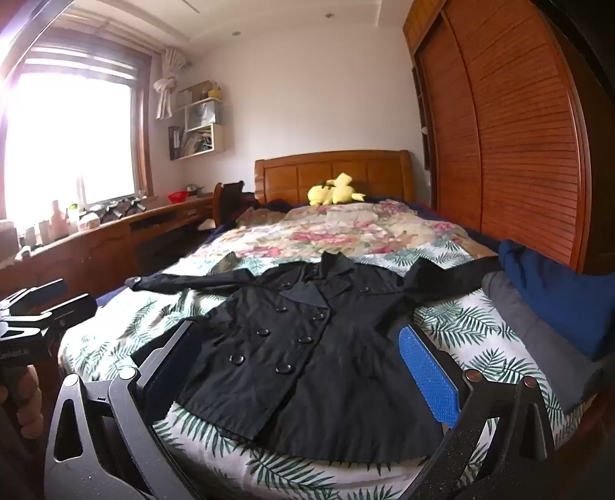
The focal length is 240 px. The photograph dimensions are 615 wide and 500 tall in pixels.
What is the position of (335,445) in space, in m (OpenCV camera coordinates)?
(0.041, 0.223, 0.207)

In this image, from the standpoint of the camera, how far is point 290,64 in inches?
71.04

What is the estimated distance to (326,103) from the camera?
6.214ft

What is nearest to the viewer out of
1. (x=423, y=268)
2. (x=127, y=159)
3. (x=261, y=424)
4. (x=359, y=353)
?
(x=261, y=424)

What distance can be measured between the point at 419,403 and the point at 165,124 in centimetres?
272.2

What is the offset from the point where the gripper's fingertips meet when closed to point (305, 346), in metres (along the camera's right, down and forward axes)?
(0.007, 0.127, 0.273)

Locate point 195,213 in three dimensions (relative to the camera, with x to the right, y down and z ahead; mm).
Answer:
(-927, -365, 1919)

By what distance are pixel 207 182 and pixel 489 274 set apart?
2.53 meters

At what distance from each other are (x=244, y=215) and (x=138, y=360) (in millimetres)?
1537

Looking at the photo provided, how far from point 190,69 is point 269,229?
2.32 m

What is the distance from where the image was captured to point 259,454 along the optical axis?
21.1cm

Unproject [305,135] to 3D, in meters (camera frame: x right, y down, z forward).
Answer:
(0.047, -1.119, 2.029)

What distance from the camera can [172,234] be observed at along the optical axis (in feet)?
5.39

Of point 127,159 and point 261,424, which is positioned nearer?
point 261,424

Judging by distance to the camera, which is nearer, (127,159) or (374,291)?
(374,291)

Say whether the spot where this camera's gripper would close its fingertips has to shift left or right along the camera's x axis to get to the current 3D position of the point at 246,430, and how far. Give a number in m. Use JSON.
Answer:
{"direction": "left", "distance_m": 0.067}

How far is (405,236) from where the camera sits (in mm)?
1004

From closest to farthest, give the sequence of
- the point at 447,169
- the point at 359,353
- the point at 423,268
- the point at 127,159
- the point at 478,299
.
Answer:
the point at 359,353
the point at 478,299
the point at 423,268
the point at 447,169
the point at 127,159

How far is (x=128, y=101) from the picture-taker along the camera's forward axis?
4.699 feet

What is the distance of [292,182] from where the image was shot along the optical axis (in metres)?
2.08

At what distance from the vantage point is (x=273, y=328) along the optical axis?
476 mm

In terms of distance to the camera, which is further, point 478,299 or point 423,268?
point 423,268

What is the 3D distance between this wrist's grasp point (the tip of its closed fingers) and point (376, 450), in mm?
216

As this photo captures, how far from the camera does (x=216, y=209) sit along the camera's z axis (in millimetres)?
1528

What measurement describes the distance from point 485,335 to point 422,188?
1.99 m

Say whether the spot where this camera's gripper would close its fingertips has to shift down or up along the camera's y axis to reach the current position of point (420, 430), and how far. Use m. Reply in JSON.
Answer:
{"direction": "down", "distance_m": 0.177}

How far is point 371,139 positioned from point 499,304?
1990 millimetres
